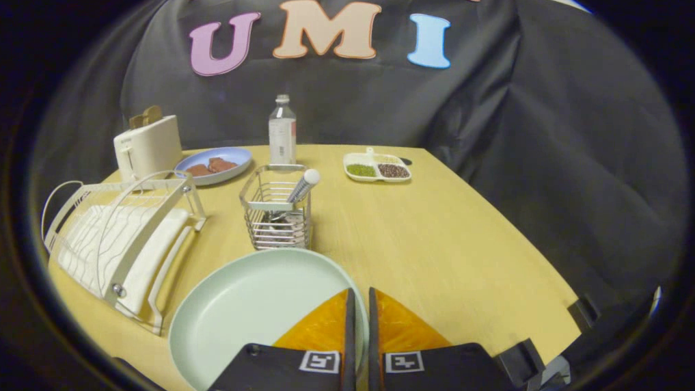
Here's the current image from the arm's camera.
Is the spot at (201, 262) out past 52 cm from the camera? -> Nope.
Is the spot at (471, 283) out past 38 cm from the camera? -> Nope.
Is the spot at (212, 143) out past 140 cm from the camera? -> Nope.
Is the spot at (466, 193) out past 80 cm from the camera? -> Nope.
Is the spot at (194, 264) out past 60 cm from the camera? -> Nope.
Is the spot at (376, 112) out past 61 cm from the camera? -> Yep.
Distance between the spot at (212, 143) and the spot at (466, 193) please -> Around 92.4 cm, point to point.
